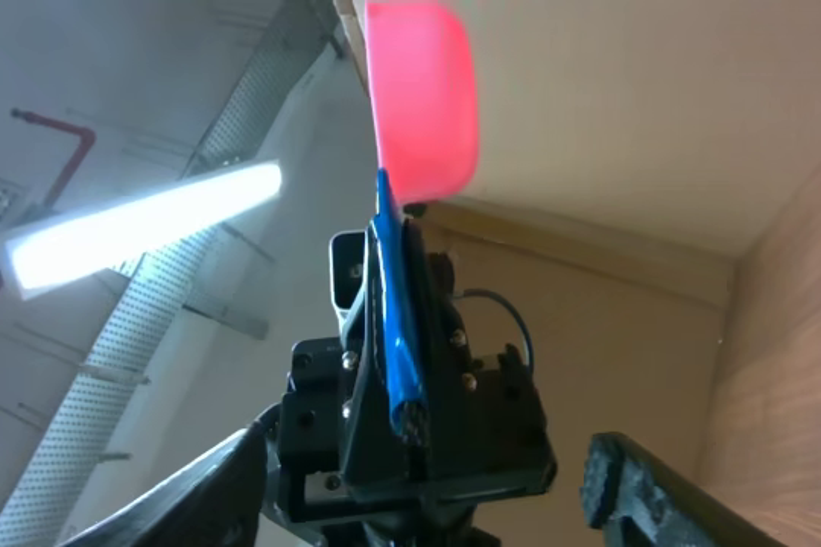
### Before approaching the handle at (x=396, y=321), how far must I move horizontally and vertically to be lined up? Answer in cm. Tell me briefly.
Correction is 1.0 cm left and 0.4 cm up.

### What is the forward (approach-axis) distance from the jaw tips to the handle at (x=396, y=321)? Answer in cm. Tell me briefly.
About 4.3 cm, forward only.

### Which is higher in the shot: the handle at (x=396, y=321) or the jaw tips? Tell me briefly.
In the shot, the handle at (x=396, y=321) appears higher than the jaw tips.

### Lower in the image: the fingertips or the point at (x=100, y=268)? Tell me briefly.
The fingertips are lower in the image.

